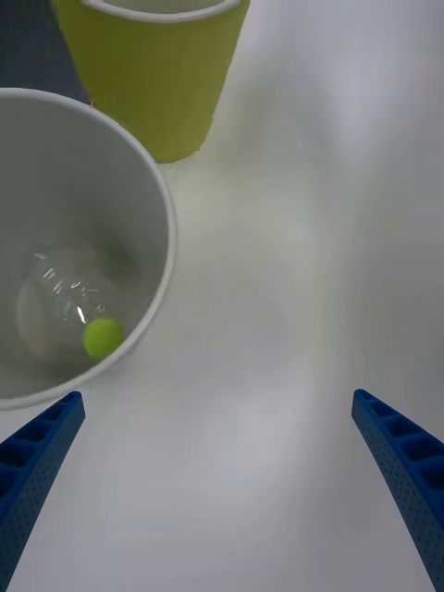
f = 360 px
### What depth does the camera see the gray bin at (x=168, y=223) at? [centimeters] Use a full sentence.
The gray bin at (x=168, y=223) appears at a camera distance of 23.5 centimeters.

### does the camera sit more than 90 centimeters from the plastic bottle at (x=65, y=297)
no

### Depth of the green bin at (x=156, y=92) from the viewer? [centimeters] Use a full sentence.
The green bin at (x=156, y=92) has a depth from the camera of 35.5 centimeters.

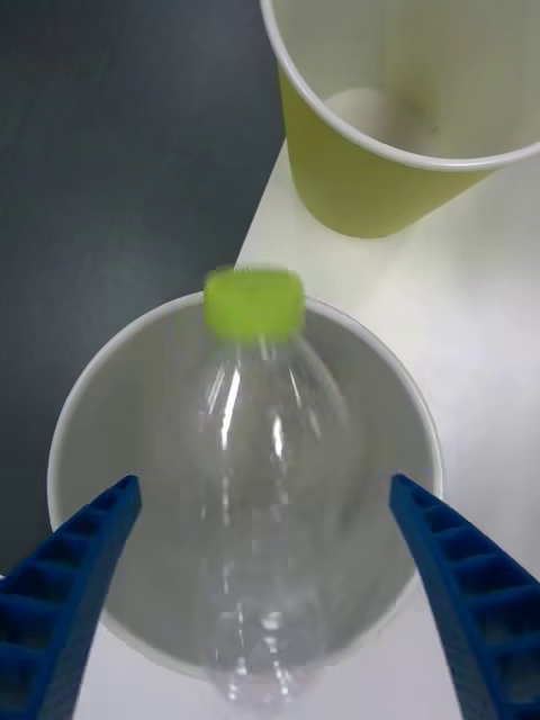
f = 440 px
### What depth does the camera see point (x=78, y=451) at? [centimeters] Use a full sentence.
Point (x=78, y=451) appears at a camera distance of 24.6 centimeters.

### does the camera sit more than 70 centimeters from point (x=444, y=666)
no

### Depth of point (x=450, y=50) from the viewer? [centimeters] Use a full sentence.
Point (x=450, y=50) has a depth from the camera of 35.4 centimeters.

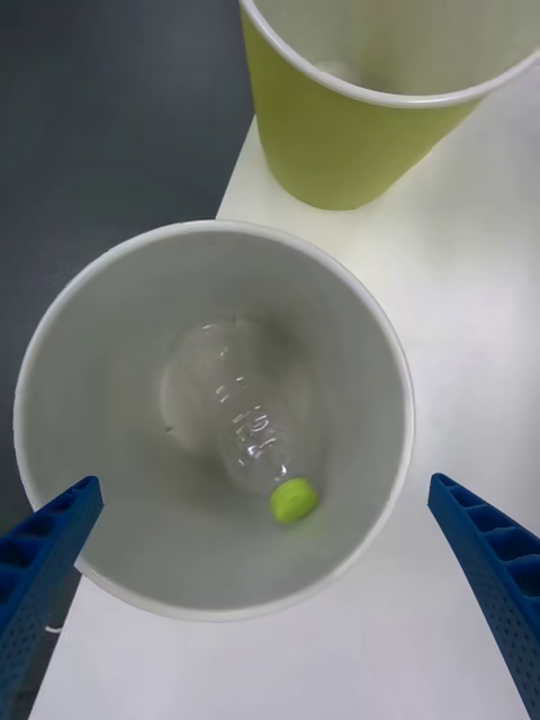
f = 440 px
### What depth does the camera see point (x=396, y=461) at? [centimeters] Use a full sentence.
Point (x=396, y=461) appears at a camera distance of 23.4 centimeters.

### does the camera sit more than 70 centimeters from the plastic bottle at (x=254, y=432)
no

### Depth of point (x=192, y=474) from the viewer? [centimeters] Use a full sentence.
Point (x=192, y=474) has a depth from the camera of 42.1 centimeters.

